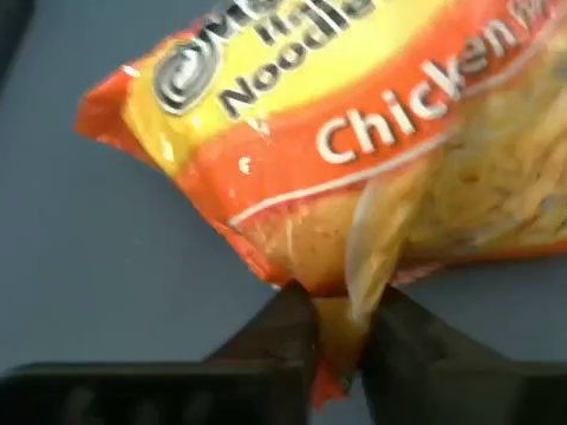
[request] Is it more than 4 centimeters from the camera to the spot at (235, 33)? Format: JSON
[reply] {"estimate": true}
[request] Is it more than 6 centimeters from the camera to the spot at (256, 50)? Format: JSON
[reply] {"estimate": true}
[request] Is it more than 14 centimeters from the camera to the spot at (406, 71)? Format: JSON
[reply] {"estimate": false}
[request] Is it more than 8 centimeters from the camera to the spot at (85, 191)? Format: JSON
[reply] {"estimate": true}
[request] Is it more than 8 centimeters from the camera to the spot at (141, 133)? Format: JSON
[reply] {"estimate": true}
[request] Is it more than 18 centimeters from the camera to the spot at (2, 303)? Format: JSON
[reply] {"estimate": false}
